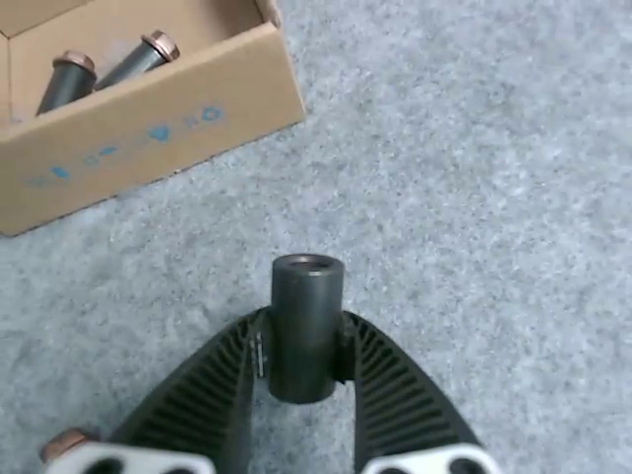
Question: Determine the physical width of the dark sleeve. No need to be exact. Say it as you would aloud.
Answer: nineteen millimetres

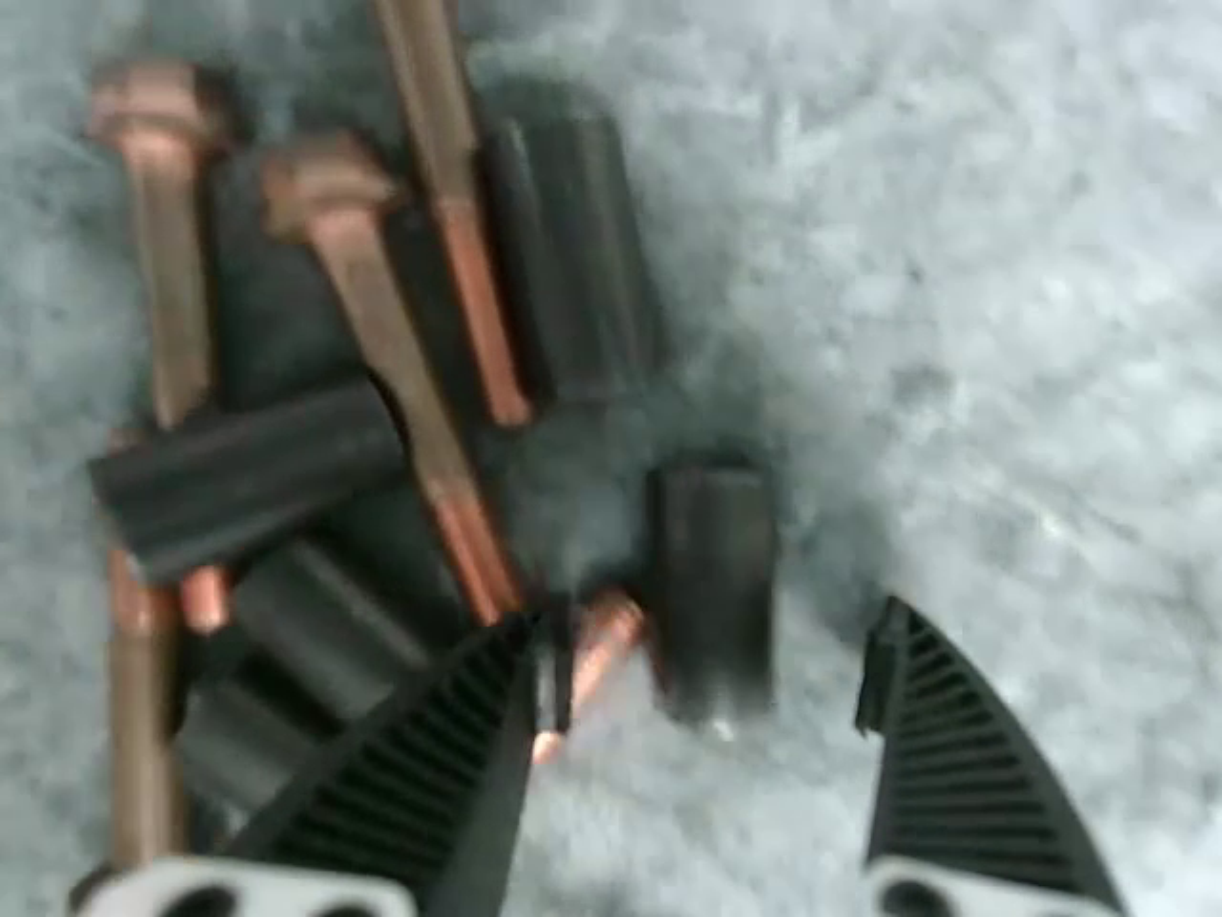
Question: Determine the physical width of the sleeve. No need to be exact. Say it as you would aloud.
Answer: nineteen millimetres

